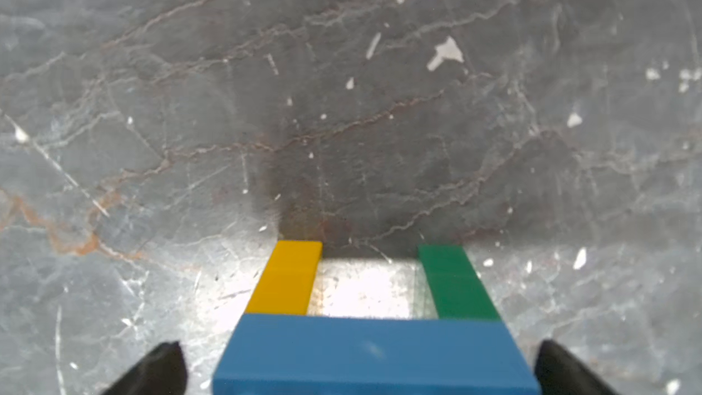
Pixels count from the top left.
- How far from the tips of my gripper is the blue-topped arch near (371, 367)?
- 23 mm.
